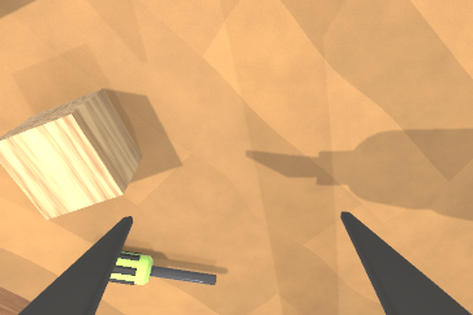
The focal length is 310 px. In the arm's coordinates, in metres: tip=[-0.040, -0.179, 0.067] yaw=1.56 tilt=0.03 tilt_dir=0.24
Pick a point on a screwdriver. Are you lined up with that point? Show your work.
Screwdriver: at (142, 267)
Where the gripper would land: (234, 134)
Offset right in the picture ~ -0.072 m
Offset up in the picture ~ -0.103 m
Picture right, in the arm's axes = (cos(yaw), sin(yaw)) = (cos(1.56), sin(1.56)) = (0.011, 1.000)
Picture up, in the arm's axes = (-sin(yaw), cos(yaw)) = (-1.000, 0.011)
Move = offset right * picture right + offset up * picture up = -0.072 * (0.011, 1.000) + (-0.103) * (-1.000, 0.011) = (0.102, -0.073) m
New position = tip + move = (-0.040, -0.179) + (0.102, -0.073) = (0.062, -0.252) m
Distance to move = sqrt(0.102**2 + (-0.073)**2) = 0.125 m
Lined up (within 0.02 m)? 0.125 >= 0.02, so no
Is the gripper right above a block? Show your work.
Block: at (69, 155)
Where the gripper would land: (234, 134)
Offset right in the picture ~ -0.088 m
Offset up in the picture ~ 0.011 m (measured parallel to the ground, though from here the point appears below the landing spot)
Picture right, in the arm's axes = (cos(yaw), sin(yaw)) = (cos(1.56), sin(1.56)) = (0.011, 1.000)
Picture up, in the arm's axes = (-sin(yaw), cos(yaw)) = (-1.000, 0.011)
Move = offset right * picture right + offset up * picture up = -0.088 * (0.011, 1.000) + 0.011 * (-1.000, 0.011) = (-0.012, -0.088) m
New position = tip + move = (-0.040, -0.179) + (-0.012, -0.088) = (-0.052, -0.267) m
Distance to move = sqrt((-0.012)**2 + (-0.088)**2) = 0.089 m
Lined up (within 0.02 m)? 0.089 >= 0.02, so no
